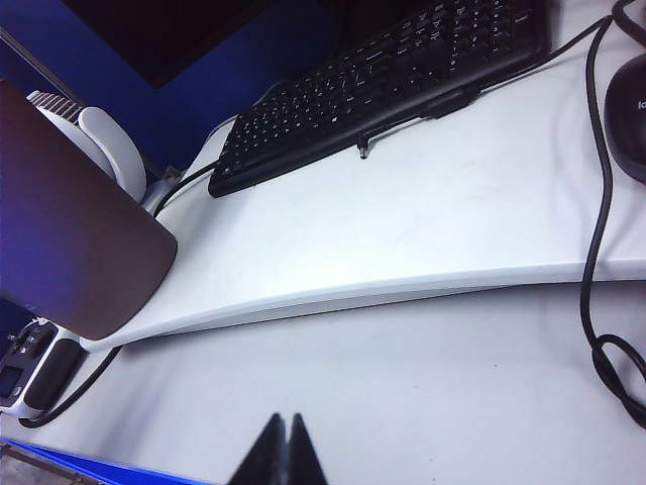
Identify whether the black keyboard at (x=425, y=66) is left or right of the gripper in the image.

right

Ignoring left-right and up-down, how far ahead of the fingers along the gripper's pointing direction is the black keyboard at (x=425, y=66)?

about 0.394 metres

